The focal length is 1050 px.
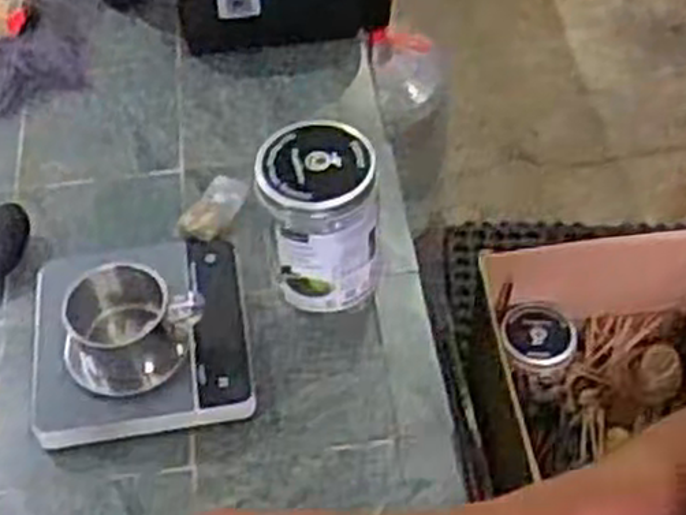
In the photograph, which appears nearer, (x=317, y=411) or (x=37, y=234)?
(x=317, y=411)

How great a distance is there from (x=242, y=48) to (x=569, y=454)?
65.1cm

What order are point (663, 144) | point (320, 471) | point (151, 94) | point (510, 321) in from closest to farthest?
point (320, 471) < point (151, 94) < point (510, 321) < point (663, 144)

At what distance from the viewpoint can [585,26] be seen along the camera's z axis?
2.775 metres

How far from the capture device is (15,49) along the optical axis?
1.028 metres

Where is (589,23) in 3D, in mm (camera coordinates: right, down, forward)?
(655, -621, 2786)

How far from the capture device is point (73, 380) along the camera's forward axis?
76.9 centimetres

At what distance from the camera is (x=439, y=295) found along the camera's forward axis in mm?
2029

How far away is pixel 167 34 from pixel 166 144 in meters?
0.163

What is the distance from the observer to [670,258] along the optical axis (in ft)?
4.278

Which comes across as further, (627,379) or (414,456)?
(627,379)

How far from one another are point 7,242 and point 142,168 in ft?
0.478

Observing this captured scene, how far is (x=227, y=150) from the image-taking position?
0.969m

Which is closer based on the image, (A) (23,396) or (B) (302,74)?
(A) (23,396)

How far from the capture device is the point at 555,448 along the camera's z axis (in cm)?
132.0

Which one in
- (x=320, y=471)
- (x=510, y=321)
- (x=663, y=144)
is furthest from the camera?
(x=663, y=144)

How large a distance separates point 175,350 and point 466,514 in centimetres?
42.1

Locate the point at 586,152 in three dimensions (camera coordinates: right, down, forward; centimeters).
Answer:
(56.3, -24.3, 243.5)

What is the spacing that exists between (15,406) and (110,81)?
1.220 ft

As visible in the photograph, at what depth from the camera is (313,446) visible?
0.774m

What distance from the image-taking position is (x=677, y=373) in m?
1.409

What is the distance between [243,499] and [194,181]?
0.321m

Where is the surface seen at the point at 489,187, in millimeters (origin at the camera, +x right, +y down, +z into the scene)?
(323, -154, 2320)
